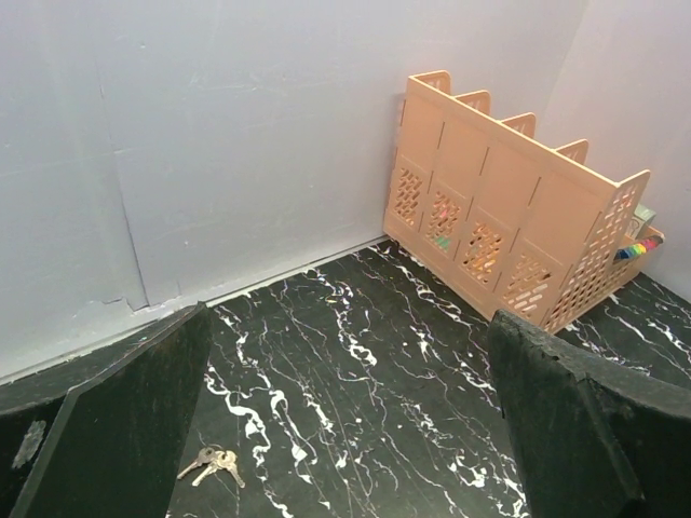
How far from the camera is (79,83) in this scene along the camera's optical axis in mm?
449

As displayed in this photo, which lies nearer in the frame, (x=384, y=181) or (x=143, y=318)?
(x=143, y=318)

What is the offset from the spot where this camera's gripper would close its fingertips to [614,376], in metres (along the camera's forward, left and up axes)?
(-0.060, -0.052, -0.004)

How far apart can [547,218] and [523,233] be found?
4.4 cm

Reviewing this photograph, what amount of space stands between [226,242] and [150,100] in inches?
8.64

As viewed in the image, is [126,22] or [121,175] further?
[121,175]

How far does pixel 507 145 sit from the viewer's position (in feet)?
1.838

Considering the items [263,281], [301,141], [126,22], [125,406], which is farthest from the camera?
[263,281]

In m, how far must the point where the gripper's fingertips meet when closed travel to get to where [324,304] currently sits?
0.538

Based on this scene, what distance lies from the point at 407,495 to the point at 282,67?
1.654 feet

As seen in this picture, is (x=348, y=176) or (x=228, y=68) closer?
(x=228, y=68)

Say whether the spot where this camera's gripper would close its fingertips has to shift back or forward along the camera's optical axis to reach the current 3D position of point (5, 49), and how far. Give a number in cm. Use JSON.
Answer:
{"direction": "forward", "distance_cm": 25.3}

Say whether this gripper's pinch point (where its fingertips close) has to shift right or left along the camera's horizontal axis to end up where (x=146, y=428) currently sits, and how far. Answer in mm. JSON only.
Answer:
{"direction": "left", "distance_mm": 45}

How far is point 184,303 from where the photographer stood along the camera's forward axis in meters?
0.665

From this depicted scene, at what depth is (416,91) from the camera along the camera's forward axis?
0.655m

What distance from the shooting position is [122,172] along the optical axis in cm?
52.1

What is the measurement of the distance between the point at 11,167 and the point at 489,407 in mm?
587

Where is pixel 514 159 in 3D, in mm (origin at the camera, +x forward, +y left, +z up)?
(561, -204, 121)

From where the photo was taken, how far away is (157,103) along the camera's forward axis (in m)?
0.501

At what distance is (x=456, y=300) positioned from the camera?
715mm

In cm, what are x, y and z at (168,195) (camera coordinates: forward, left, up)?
(56.9, 21.4, 7.6)

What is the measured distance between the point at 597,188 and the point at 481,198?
0.162 m

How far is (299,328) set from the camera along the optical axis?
64.6 centimetres

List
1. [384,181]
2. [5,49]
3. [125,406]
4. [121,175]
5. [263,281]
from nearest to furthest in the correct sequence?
[125,406] → [5,49] → [121,175] → [263,281] → [384,181]

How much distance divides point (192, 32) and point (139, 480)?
0.486 meters

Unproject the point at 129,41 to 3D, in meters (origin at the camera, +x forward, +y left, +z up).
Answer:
(0.453, 0.209, 0.210)

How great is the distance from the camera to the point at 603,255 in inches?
23.63
